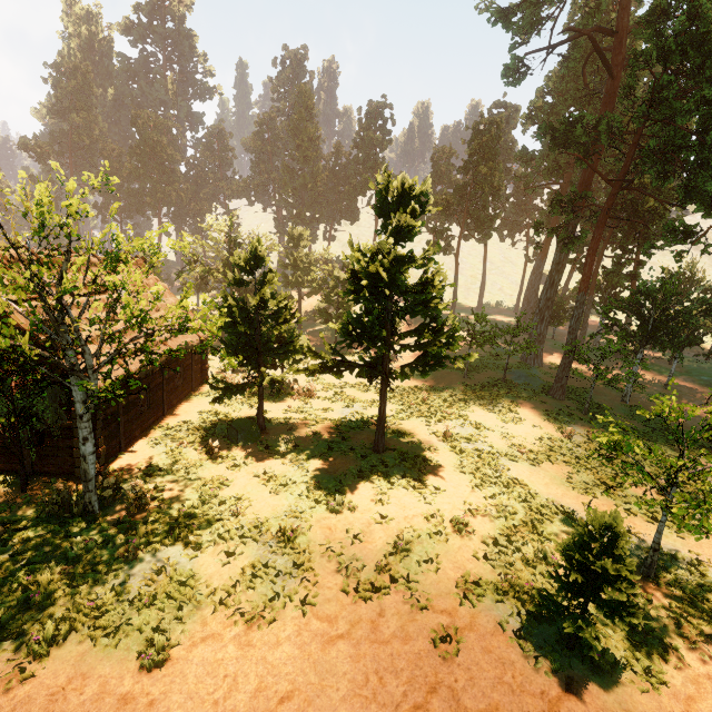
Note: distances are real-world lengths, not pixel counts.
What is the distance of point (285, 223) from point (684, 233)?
59552 mm

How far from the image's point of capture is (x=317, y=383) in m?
27.3

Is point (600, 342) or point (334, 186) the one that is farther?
point (334, 186)

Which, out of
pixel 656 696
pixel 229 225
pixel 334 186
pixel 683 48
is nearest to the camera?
pixel 656 696

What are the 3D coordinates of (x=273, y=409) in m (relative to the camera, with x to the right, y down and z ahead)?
(-5.01, 3.26, 21.50)

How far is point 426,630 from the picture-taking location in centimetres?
860

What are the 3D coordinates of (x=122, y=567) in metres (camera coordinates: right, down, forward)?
(-6.37, 5.79, 9.73)

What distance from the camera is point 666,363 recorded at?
123 feet

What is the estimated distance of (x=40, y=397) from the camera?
11.6 m

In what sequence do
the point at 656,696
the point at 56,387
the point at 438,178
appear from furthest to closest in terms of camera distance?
the point at 438,178 > the point at 56,387 > the point at 656,696

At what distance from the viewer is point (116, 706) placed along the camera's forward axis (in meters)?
6.81

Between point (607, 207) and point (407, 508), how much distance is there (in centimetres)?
2377

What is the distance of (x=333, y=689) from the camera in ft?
24.3

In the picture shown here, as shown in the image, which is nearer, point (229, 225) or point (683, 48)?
point (683, 48)

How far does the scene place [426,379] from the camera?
99.7 feet

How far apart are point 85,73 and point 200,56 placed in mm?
24134

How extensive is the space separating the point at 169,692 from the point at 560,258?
35.8 metres

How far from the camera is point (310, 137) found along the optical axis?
60.1 metres

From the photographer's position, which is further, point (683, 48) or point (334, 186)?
point (334, 186)

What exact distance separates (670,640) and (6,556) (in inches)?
683

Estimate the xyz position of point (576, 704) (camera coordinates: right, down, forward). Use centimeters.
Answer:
(448, 707, 721)

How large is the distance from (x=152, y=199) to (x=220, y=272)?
115 feet

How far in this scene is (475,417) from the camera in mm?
20672
